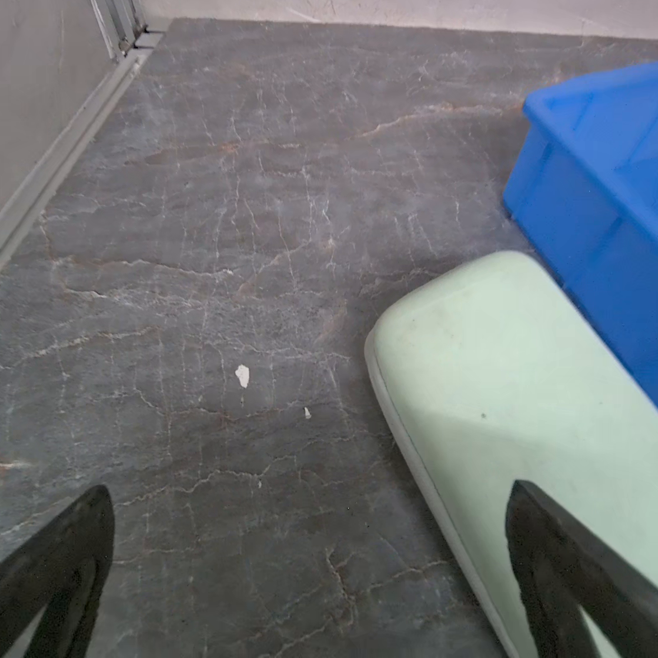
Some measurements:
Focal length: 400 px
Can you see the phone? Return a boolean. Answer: false
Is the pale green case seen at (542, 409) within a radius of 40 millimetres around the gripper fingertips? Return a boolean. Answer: false
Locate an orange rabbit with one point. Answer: not in the image
